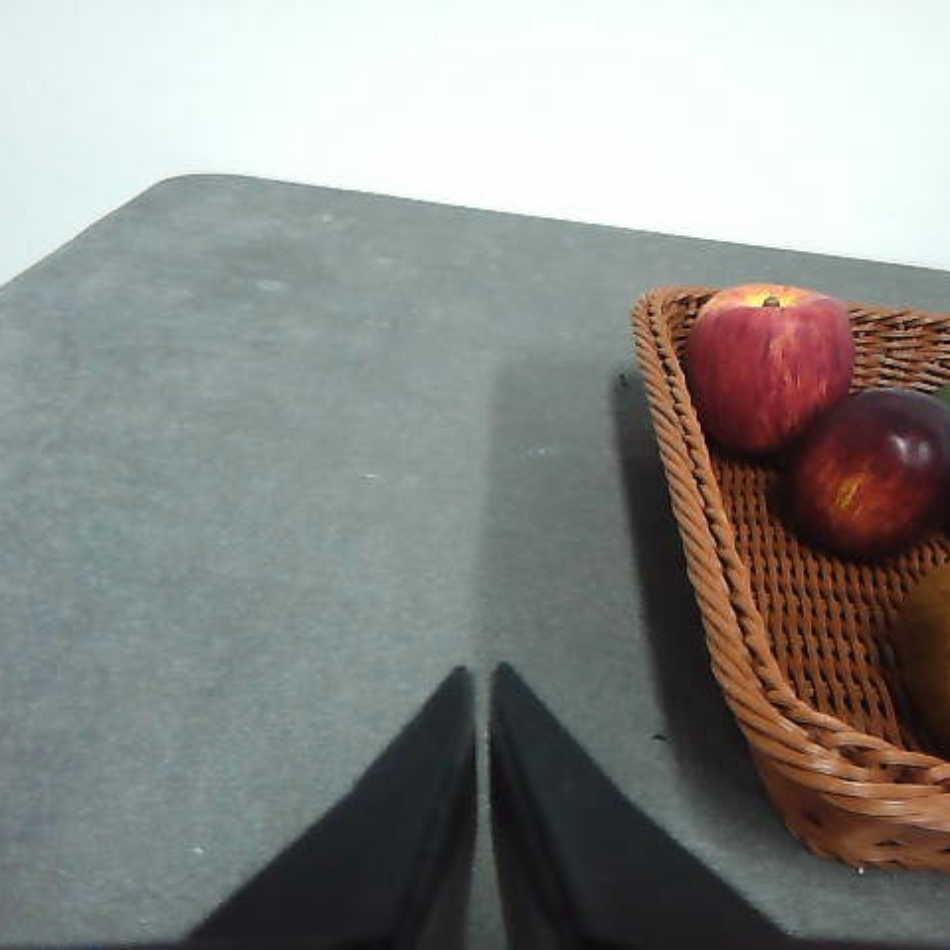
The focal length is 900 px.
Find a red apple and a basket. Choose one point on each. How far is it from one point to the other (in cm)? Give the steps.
Red apple: pixel (770, 351), depth ≈ 35.9 cm
Basket: pixel (796, 618), depth ≈ 31.0 cm
Gap across the image ≈ 9.9 cm
Depth gap = 35.9 − 31.0 = 4.9 cm
Distance = √(gap across the image² + depth gap²) = √(9.9² + 4.9²) = 11.0 cm
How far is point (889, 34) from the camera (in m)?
0.62
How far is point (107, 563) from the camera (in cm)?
30.7
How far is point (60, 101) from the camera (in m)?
0.67
